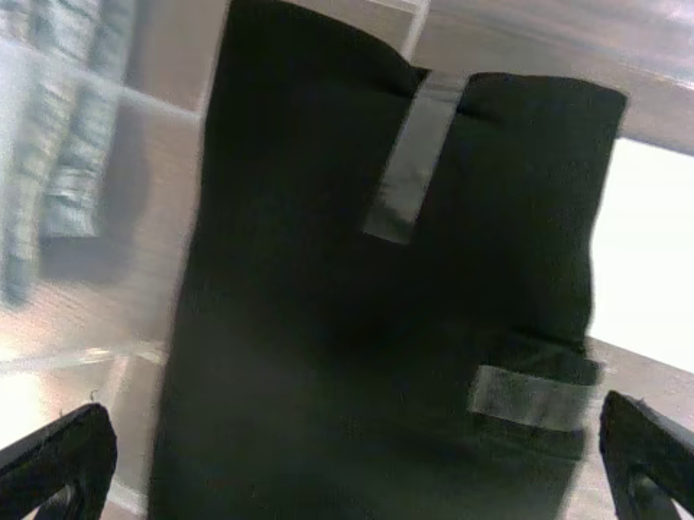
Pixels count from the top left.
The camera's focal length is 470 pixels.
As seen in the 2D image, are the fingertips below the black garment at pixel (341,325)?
yes
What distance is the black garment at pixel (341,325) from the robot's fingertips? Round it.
roughly 0.04m
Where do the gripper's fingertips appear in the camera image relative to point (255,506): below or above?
above
